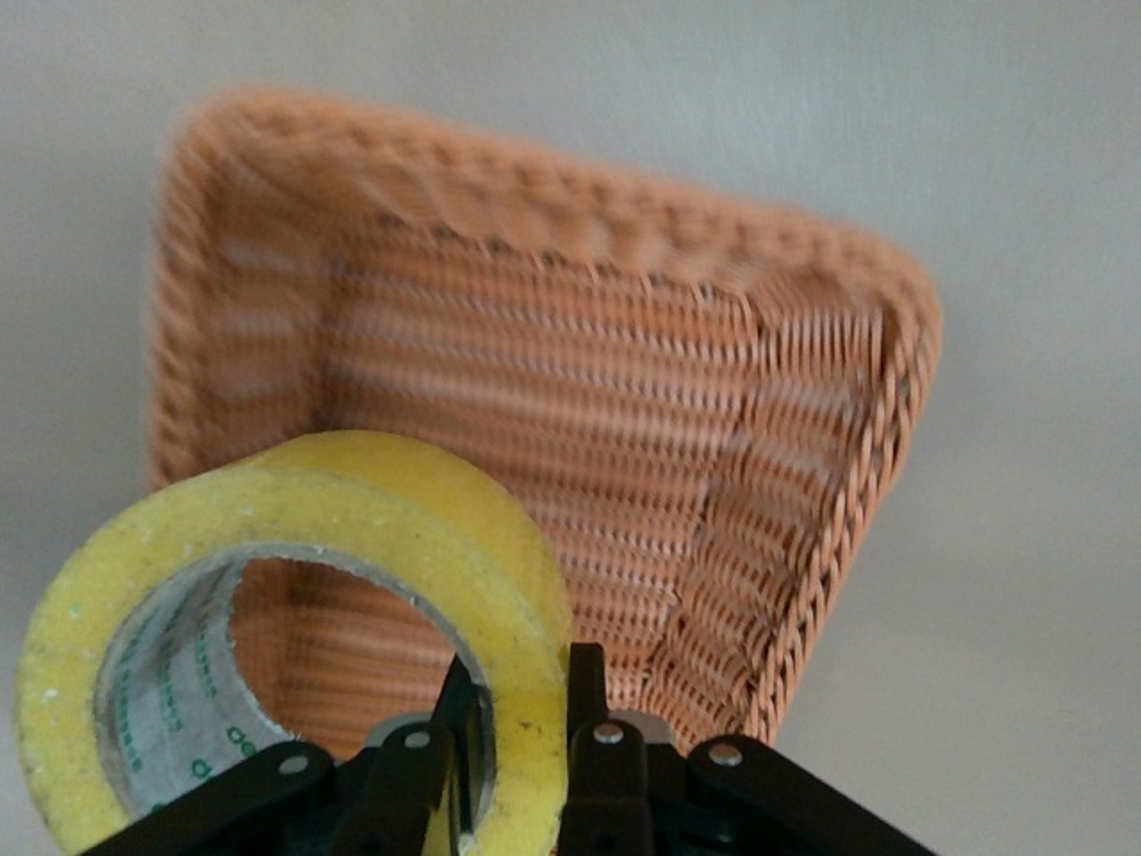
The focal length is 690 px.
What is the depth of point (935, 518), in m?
0.294
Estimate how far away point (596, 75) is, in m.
0.238
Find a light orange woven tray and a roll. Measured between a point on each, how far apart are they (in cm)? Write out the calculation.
Light orange woven tray: at (687, 370), depth ≈ 26.9 cm
Roll: at (136, 708), depth ≈ 14.2 cm
Gap in the image plane ≈ 15.8 cm
Depth gap = 26.9 - 14.2 = 12.7 cm
Distance = √(gap in the image plane² + depth gap²) = √(15.8² + 12.7²) = 20.3 cm
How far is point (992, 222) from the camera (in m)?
0.254
